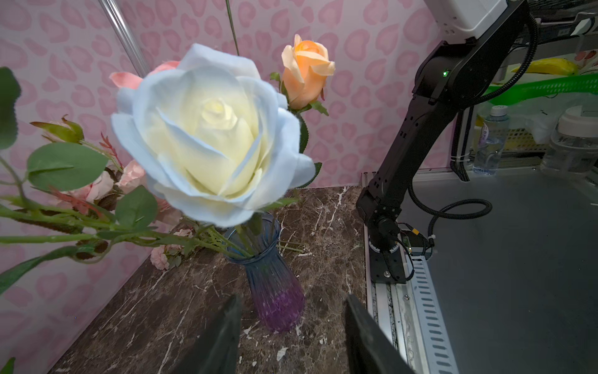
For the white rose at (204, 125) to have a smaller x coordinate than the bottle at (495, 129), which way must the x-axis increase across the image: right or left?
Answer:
right
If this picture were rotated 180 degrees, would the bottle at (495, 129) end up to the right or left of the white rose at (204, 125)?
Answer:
left
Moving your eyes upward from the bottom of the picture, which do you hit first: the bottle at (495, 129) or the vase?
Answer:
the vase
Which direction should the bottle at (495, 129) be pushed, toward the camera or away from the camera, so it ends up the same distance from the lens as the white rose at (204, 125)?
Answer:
toward the camera
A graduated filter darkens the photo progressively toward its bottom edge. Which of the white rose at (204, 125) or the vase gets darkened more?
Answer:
the vase
